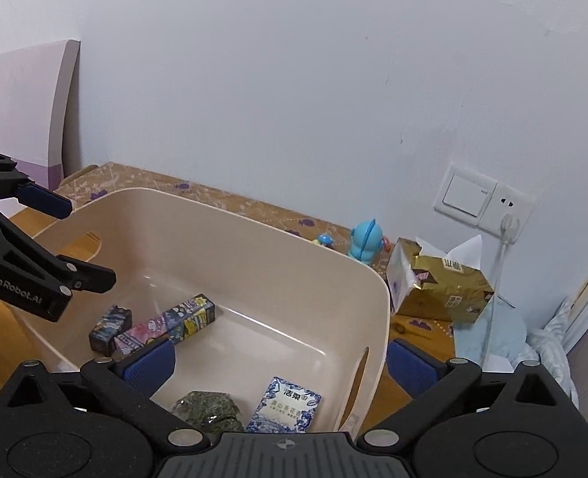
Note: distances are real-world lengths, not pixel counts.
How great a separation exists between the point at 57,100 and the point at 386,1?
0.682 m

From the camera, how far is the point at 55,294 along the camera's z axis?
0.427ft

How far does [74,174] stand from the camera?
59.3 cm

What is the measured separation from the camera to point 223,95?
0.544m

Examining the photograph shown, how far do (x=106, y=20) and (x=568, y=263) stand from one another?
41.59 inches

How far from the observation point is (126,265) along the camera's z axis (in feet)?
1.206

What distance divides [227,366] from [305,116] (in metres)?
0.403

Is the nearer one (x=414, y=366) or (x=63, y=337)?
(x=414, y=366)

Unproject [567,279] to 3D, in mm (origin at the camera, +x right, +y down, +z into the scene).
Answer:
(554, 68, 503)

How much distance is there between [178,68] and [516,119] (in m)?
0.590

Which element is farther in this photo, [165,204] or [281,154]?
[281,154]

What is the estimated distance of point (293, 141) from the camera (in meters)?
0.553

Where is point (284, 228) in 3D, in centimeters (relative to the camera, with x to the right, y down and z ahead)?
(-1.6, -1.8, 55.8)

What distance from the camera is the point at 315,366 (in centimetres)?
32.8

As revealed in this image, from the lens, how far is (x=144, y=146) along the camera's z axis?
0.635 m

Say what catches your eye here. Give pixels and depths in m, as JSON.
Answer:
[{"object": "small dark blue box", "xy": [110, 327], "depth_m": 0.286}, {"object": "blue-and-white tissue pack", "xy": [286, 405], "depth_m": 0.260}, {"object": "beige plastic bin", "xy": [244, 254], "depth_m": 0.334}, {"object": "green packet", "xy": [208, 408], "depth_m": 0.235}, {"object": "long cartoon-printed box", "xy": [173, 323], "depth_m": 0.310}, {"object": "gold tissue box", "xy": [440, 290], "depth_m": 0.395}]

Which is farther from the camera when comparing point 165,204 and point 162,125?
point 162,125

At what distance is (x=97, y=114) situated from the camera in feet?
2.057
